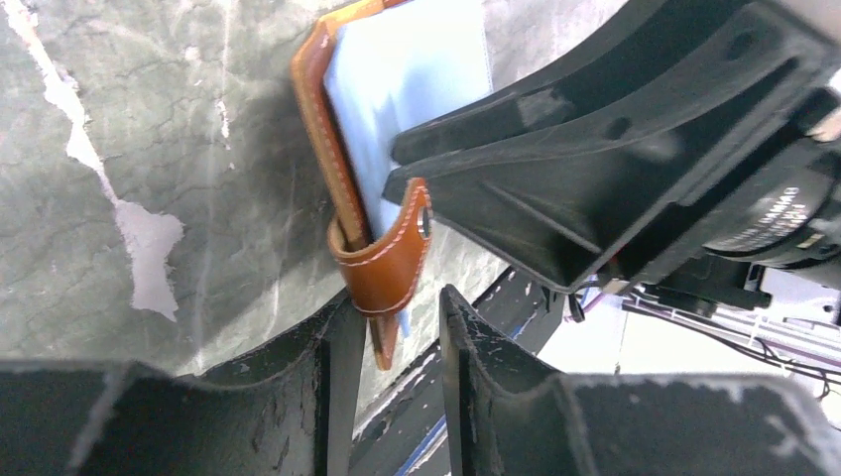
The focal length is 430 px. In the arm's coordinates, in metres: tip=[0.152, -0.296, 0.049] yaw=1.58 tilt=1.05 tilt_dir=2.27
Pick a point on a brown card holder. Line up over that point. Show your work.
Brown card holder: at (381, 263)
Where the gripper would land: (321, 264)
Gap right in the image ≈ -0.026 m, after correcting for the viewing angle (in raw pixels, the point is right of the landing spot)
Gap up in the image ≈ 0.021 m
Image right, in the arm's axes = (cos(yaw), sin(yaw)) = (cos(1.58), sin(1.58)) = (-0.009, 1.000)
Image up, in the arm's axes = (-sin(yaw), cos(yaw)) = (-1.000, -0.009)
Move = gap right × image right + gap up × image up = -0.026 × (-0.009, 1.000) + 0.021 × (-1.000, -0.009) = (-0.021, -0.026) m
New position = tip + move = (0.152, -0.296) + (-0.021, -0.026) = (0.131, -0.322) m
Length of the move = √((-0.021)² + (-0.026)²) = 0.033 m
Lined up already (within 0.02 m)? 0.033 ≥ 0.02, so no
